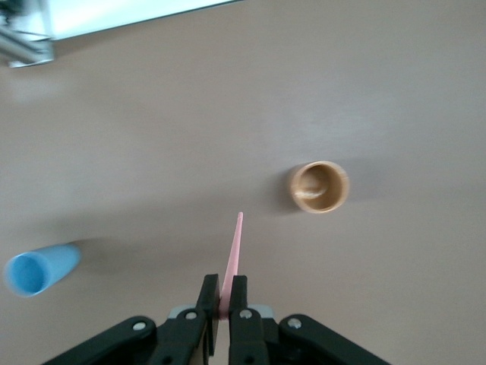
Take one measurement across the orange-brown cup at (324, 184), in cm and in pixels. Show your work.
Actual span ≈ 9.2 cm
Opposite edges: (291, 196), (348, 177)
Span in pixels = √((348 - 291)² + (196 - 177)²) = 60 px
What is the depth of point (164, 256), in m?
0.598
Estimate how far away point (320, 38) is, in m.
0.540
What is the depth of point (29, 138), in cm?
59.7
